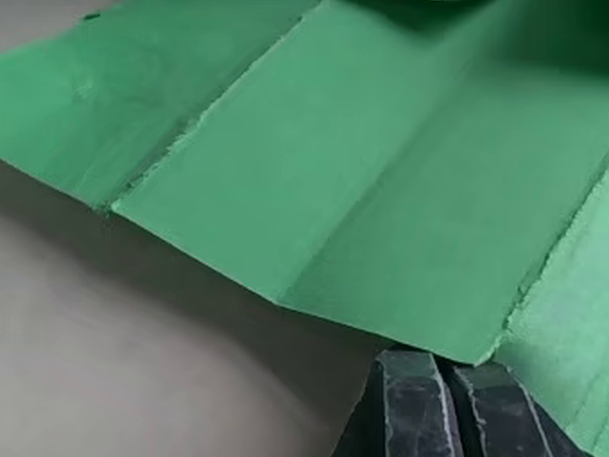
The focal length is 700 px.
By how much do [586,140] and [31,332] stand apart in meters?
0.103

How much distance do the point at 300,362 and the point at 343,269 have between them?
0.066ft

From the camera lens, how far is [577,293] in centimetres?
9.7

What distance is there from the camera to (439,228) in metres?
0.110

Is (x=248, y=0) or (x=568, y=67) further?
(x=248, y=0)

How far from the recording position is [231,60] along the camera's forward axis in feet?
0.495

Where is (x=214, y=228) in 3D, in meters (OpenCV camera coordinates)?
(-0.015, 0.000, 0.119)

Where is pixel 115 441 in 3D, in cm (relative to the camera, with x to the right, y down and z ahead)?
(-3.0, 3.4, 11.4)

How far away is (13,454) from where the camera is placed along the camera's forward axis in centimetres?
11.6

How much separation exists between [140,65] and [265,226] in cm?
5.5

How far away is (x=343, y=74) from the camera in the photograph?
142 mm

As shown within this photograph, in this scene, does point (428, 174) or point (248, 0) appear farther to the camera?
point (248, 0)

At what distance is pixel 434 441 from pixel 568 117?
0.245ft

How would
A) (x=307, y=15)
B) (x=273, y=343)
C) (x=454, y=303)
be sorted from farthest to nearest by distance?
1. (x=307, y=15)
2. (x=273, y=343)
3. (x=454, y=303)

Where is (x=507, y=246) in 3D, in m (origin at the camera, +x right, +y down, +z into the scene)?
(0.031, 0.003, 0.104)

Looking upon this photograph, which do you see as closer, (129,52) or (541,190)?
(541,190)

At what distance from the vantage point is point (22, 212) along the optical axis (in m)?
0.148

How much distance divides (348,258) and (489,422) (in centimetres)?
4.7

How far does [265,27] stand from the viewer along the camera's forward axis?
0.510 feet

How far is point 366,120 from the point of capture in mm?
135

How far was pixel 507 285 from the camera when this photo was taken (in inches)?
3.91

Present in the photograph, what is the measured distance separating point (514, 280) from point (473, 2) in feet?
0.230

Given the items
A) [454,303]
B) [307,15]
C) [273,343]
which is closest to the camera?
[454,303]
